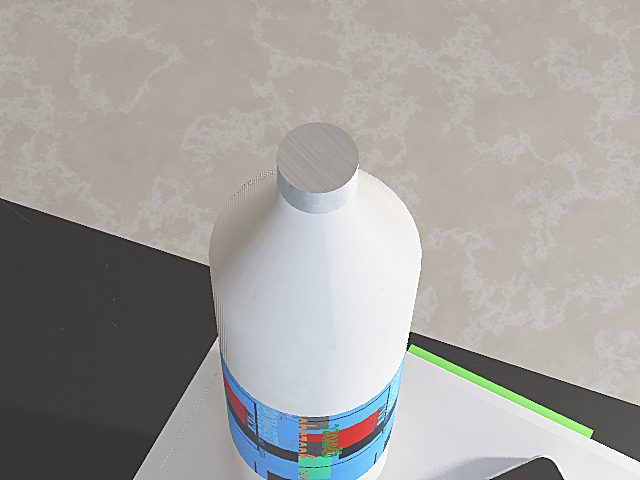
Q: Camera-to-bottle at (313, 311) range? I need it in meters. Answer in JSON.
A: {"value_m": 0.56}
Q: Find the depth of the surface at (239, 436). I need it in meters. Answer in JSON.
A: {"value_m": 0.72}
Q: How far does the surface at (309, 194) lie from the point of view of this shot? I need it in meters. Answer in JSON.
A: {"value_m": 0.52}
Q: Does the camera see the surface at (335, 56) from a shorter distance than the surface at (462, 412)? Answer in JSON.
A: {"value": false}
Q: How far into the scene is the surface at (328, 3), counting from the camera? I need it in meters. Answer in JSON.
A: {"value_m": 2.18}
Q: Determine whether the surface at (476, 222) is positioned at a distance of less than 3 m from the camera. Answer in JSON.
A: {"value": true}
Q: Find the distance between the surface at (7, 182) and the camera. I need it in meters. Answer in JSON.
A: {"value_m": 2.03}
